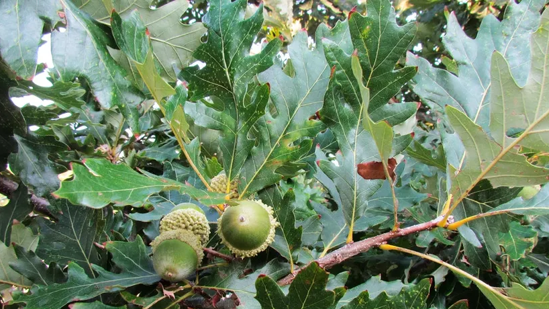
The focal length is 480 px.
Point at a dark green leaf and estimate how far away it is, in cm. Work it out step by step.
Pixel: (97, 285)
Endpoints: (17, 301), (150, 258)
Apparent size = sqrt((150 - 17)**2 + (301 - 258)**2) = 140 px
Actual size ~ 6.0 cm
Distance from the camera = focal length * actual size / apparent size = 480 * 6.0 / 140 = 20.6 cm
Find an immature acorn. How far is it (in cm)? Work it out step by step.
Pixel: (247, 228)
Endpoints: (223, 242), (272, 212)
Apparent size = sqrt((272 - 223)**2 + (242 - 212)**2) = 57 px
Actual size ~ 2.3 cm
Distance from the camera = focal length * actual size / apparent size = 480 * 2.3 / 57 = 19.4 cm
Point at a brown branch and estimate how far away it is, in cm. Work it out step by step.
Pixel: (362, 246)
Endpoints: (278, 281), (443, 217)
Apparent size = sqrt((443 - 278)**2 + (281 - 217)**2) = 177 px
Actual size ~ 7.6 cm
Distance from the camera = focal length * actual size / apparent size = 480 * 7.6 / 177 = 20.6 cm
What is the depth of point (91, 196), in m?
0.153
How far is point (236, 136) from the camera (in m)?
0.205
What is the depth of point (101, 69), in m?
0.193
